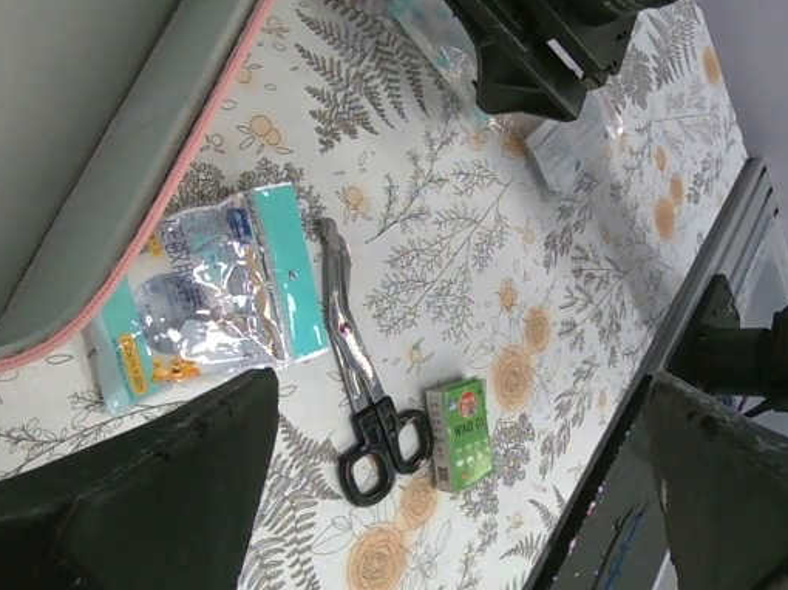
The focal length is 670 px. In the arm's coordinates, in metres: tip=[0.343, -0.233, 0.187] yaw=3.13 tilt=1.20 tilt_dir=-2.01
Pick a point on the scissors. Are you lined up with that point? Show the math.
Scissors: at (382, 423)
Going straight down, the gripper lands at: (151, 386)
Gap right in the picture: about 0.121 m
Gap up in the picture: about -0.019 m
Picture right, in the arm's axes = (cos(yaw), sin(yaw)) = (cos(3.13), sin(3.13)) = (-1.000, 0.012)
Picture up, in the arm's axes = (-sin(yaw), cos(yaw)) = (-0.012, -1.000)
Move = gap right * picture right + gap up * picture up = 0.121 * (-1.000, 0.012) + (-0.019) * (-0.012, -1.000) = (-0.121, 0.020) m
Target = tip + move = (0.343, -0.233) + (-0.121, 0.020) = (0.222, -0.213) m
Distance to move = sqrt((-0.121)^2 + 0.020^2) = 0.123 m
Lined up (within 0.02 m)? 0.123 >= 0.02, so no
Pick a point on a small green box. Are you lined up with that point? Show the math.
Small green box: at (455, 402)
Going straight down, the gripper lands at: (151, 386)
Gap right in the picture: about 0.163 m
Gap up in the picture: about -0.007 m
Picture right, in the arm's axes = (cos(yaw), sin(yaw)) = (cos(3.13), sin(3.13)) = (-1.000, 0.012)
Picture up, in the arm's axes = (-sin(yaw), cos(yaw)) = (-0.012, -1.000)
Move = gap right * picture right + gap up * picture up = 0.163 * (-1.000, 0.012) + (-0.007) * (-0.012, -1.000) = (-0.163, 0.009) m
Target = tip + move = (0.343, -0.233) + (-0.163, 0.009) = (0.180, -0.224) m
Distance to move = sqrt((-0.163)^2 + 0.009^2) = 0.163 m
Lined up (within 0.02 m)? 0.163 >= 0.02, so no
